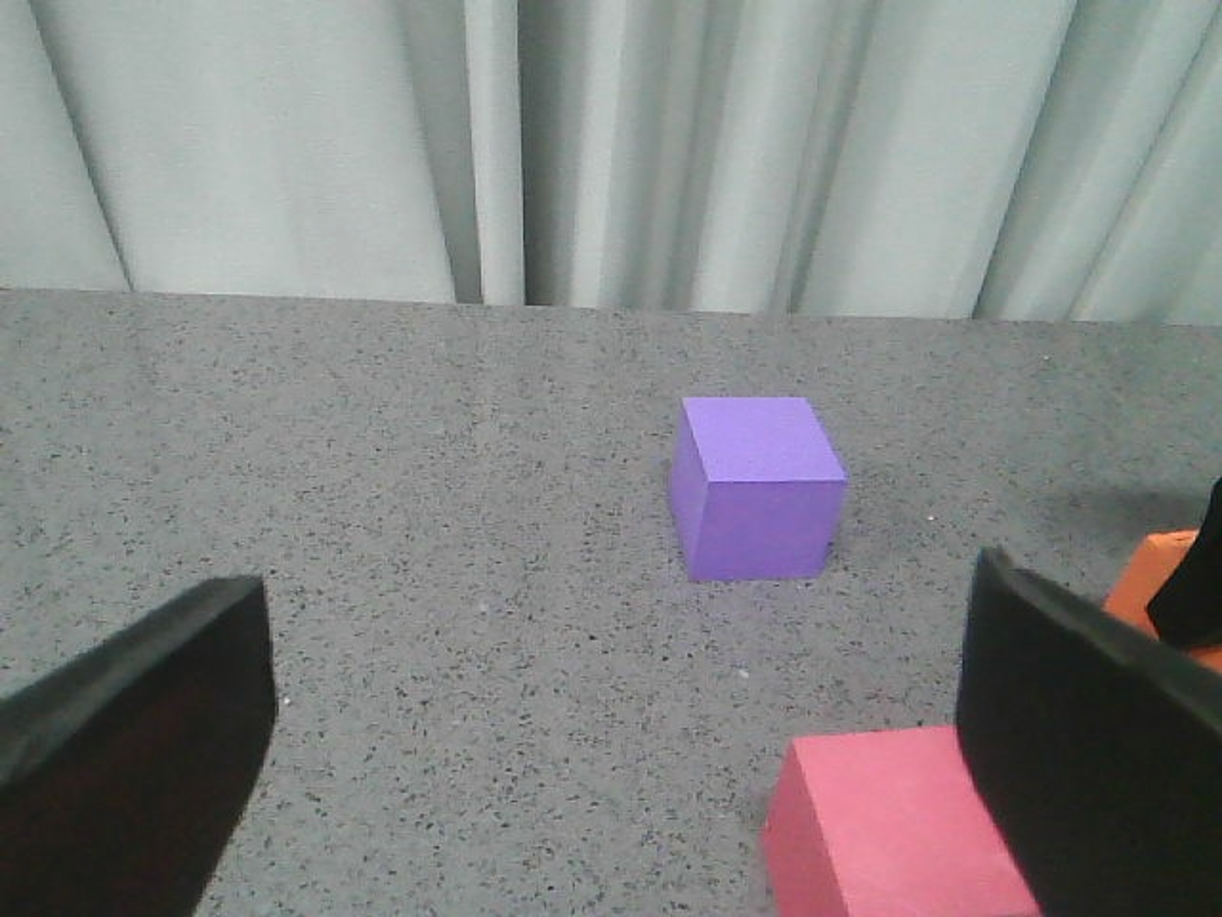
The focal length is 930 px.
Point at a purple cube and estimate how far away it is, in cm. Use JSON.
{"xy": [758, 486], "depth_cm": 39.0}
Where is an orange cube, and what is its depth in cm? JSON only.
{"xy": [1167, 572], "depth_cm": 35.2}
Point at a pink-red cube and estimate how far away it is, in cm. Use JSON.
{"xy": [888, 831], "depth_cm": 26.9}
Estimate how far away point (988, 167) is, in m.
0.575
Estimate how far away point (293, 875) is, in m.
0.305
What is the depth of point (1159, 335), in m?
0.641
